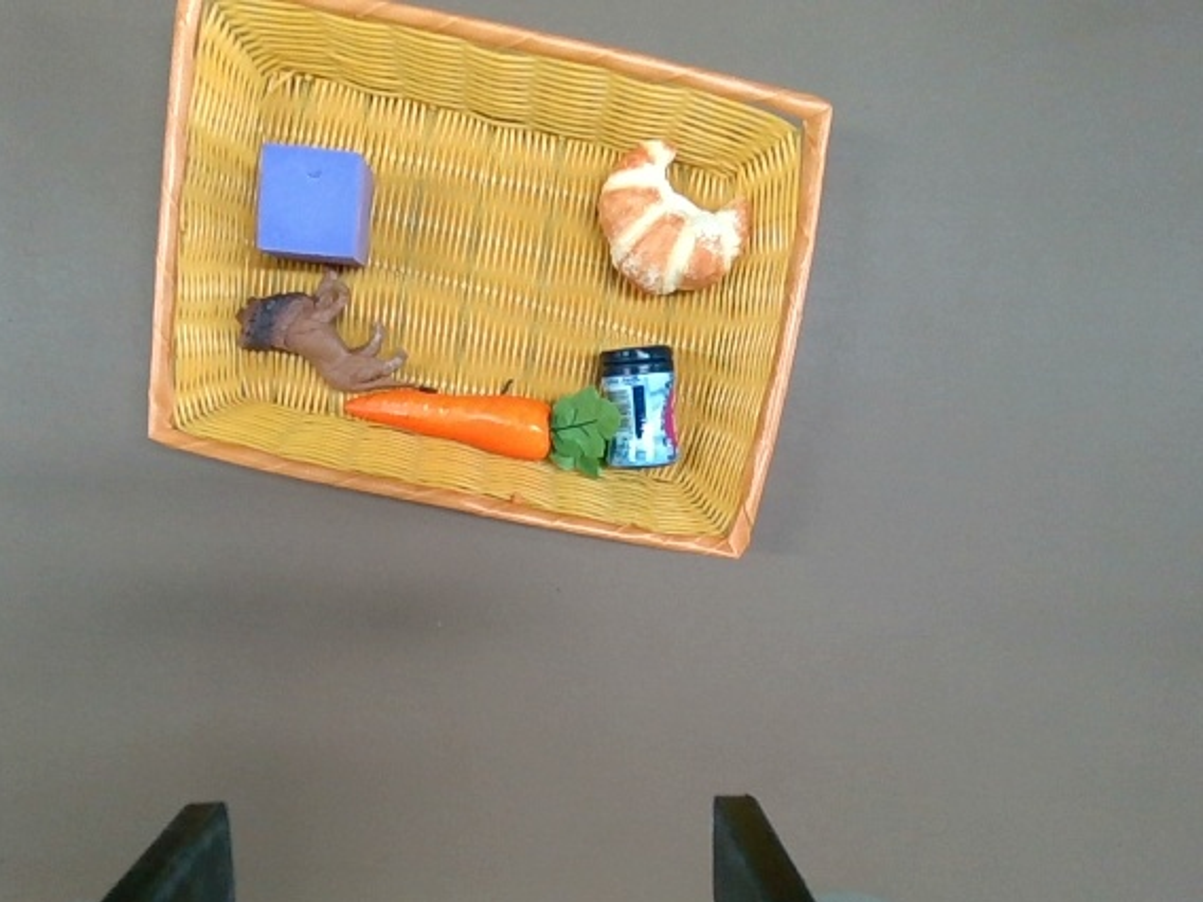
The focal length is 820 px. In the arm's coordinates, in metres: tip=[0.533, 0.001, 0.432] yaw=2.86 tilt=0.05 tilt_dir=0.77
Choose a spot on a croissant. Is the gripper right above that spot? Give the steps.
Croissant: at (674, 244)
Where the gripper would land: (521, 513)
Error right in the image ~ 0.098 m
Error up in the image ~ 0.169 m
Image right, in the arm's axes = (cos(yaw), sin(yaw)) = (cos(2.86), sin(2.86)) = (-0.961, 0.278)
Image up, in the arm's axes = (-sin(yaw), cos(yaw)) = (-0.278, -0.961)
Move = error right * image right + error up * image up = 0.098 * (-0.961, 0.278) + 0.169 * (-0.278, -0.961) = (-0.141, -0.135) m
Goal = tip + move = (0.533, 0.001) + (-0.141, -0.135) = (0.392, -0.134) m
Distance to move = sqrt((-0.141)**2 + (-0.135)**2) = 0.195 m
Lined up (within 0.02 m)? 0.195 >= 0.02, so no
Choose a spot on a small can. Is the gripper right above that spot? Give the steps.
Small can: at (636, 375)
Where the gripper would land: (521, 513)
Error right in the image ~ 0.076 m
Error up in the image ~ 0.087 m
Image right, in the arm's axes = (cos(yaw), sin(yaw)) = (cos(2.86), sin(2.86)) = (-0.961, 0.278)
Image up, in the arm's axes = (-sin(yaw), cos(yaw)) = (-0.278, -0.961)
Move = error right * image right + error up * image up = 0.076 * (-0.961, 0.278) + 0.087 * (-0.278, -0.961) = (-0.097, -0.062) m
Goal = tip + move = (0.533, 0.001) + (-0.097, -0.062) = (0.436, -0.061) m
Distance to move = sqrt((-0.097)**2 + (-0.062)**2) = 0.115 m
Lined up (within 0.02 m)? 0.115 >= 0.02, so no
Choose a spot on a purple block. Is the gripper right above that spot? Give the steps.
Purple block: at (316, 191)
Where the gripper would land: (521, 513)
Error right in the image ~ -0.122 m
Error up in the image ~ 0.201 m
Image right, in the arm's axes = (cos(yaw), sin(yaw)) = (cos(2.86), sin(2.86)) = (-0.961, 0.278)
Image up, in the arm's axes = (-sin(yaw), cos(yaw)) = (-0.278, -0.961)
Move = error right * image right + error up * image up = -0.122 * (-0.961, 0.278) + 0.201 * (-0.278, -0.961) = (0.061, -0.227) m
Goal = tip + move = (0.533, 0.001) + (0.061, -0.227) = (0.594, -0.226) m
Distance to move = sqrt(0.061**2 + (-0.227)**2) = 0.235 m
Lined up (within 0.02 m)? 0.235 >= 0.02, so no
